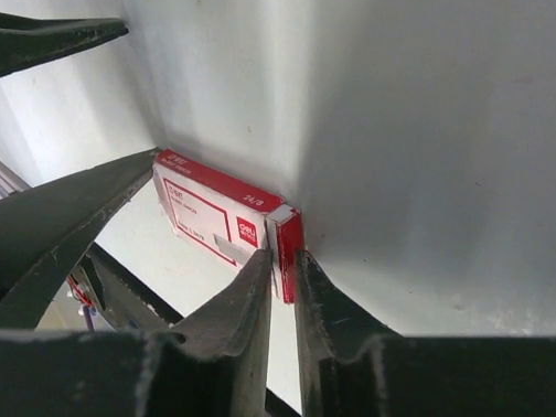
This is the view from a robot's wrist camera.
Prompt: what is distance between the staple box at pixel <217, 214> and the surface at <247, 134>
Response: around 34 mm

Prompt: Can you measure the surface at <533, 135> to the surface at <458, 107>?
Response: around 15 mm

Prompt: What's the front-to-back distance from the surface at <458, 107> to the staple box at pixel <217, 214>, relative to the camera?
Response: around 73 mm

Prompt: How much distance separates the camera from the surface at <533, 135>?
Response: around 77 mm

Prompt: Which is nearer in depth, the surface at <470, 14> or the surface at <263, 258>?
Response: the surface at <470, 14>

